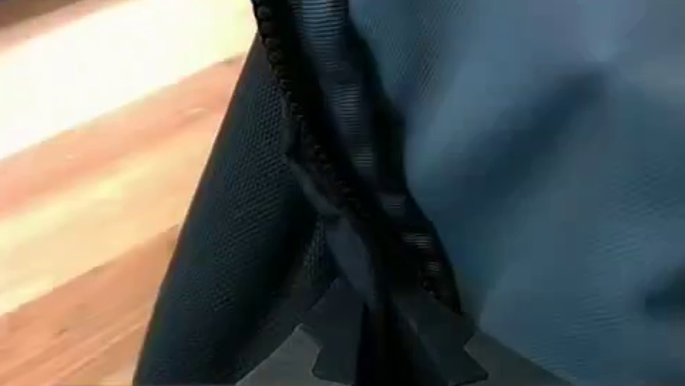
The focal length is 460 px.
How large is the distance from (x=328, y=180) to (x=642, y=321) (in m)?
0.067

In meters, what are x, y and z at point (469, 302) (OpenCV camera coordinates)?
(0.028, 0.024, 0.102)

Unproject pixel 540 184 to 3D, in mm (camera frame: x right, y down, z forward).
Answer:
(41, -2, 96)

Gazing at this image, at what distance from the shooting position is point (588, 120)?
0.091 metres

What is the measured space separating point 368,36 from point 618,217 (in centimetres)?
6.1

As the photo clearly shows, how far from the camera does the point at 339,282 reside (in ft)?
0.311

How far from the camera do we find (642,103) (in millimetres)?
87

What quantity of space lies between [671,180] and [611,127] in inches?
0.56

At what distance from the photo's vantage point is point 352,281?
0.302ft

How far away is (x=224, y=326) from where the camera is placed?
104 mm

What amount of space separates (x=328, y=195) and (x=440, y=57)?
37mm

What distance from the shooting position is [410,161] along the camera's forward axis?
0.099m

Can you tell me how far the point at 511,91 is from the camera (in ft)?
0.305

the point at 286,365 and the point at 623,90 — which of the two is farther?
the point at 623,90

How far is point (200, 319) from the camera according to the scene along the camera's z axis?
0.104m

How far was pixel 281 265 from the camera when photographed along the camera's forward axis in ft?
0.341

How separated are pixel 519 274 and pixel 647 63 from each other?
46 millimetres

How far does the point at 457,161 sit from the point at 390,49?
0.027m

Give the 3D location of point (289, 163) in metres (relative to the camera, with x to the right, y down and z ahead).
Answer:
(-0.011, -0.006, 0.097)

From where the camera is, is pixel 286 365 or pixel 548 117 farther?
pixel 548 117
